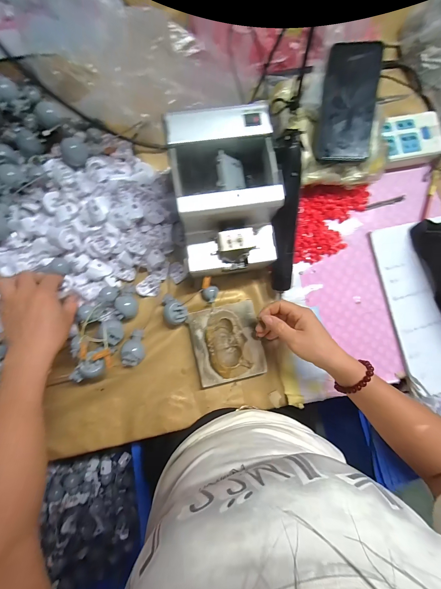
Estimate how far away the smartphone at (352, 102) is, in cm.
37.9
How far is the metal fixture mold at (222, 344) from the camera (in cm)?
40.1
